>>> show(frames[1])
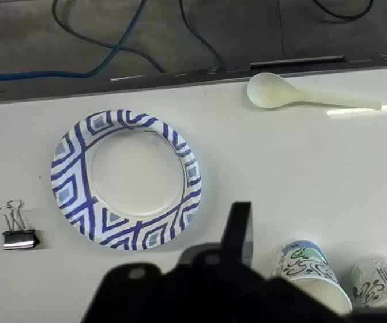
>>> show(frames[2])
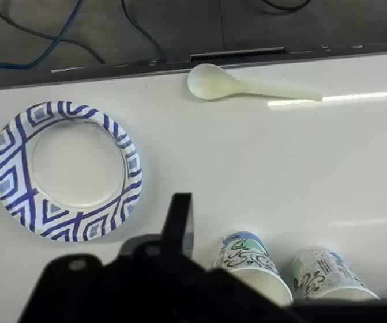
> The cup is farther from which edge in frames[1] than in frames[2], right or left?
left
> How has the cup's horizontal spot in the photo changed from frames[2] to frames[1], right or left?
right
